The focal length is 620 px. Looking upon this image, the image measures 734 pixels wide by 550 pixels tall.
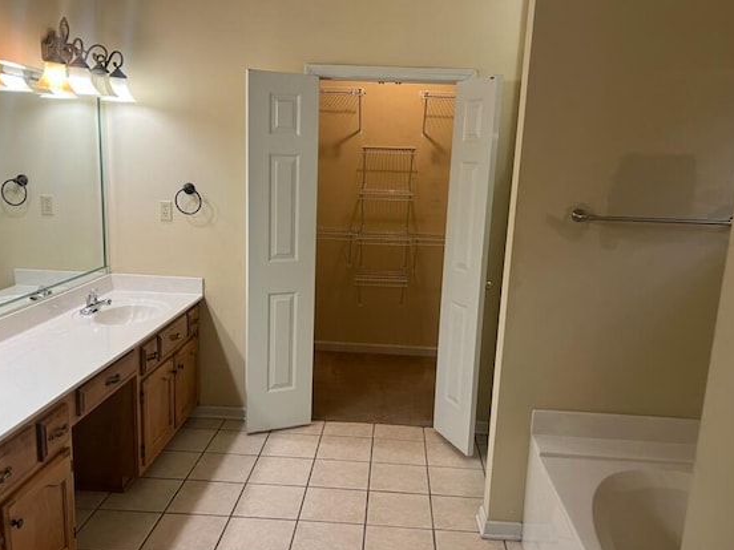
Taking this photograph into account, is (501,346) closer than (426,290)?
Yes

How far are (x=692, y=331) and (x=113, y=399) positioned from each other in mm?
2504

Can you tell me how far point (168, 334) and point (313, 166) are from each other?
118 cm

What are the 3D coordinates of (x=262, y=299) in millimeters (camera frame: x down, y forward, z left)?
(139, 3447, 585)

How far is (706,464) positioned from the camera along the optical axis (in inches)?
43.0

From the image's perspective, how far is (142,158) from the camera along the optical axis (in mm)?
3535

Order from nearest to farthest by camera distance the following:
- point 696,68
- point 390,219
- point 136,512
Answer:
point 696,68, point 136,512, point 390,219

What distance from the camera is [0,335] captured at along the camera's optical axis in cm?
255

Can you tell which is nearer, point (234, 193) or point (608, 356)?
point (608, 356)

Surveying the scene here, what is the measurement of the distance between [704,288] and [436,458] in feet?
5.47

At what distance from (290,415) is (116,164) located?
178 centimetres

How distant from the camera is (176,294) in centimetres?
365

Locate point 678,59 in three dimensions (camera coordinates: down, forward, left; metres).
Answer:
(-0.81, 2.32, -1.16)

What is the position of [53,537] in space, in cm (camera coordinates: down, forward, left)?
(90, 210, 108)

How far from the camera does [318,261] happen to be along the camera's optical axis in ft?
16.8

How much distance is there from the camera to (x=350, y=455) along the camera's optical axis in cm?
340

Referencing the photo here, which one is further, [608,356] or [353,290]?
[353,290]

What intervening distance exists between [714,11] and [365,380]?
10.5 ft

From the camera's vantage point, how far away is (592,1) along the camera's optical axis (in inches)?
89.6

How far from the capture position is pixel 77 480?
2894mm

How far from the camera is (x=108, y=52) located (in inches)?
134

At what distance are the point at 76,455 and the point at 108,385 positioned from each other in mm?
654

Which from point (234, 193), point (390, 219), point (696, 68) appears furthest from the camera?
point (390, 219)
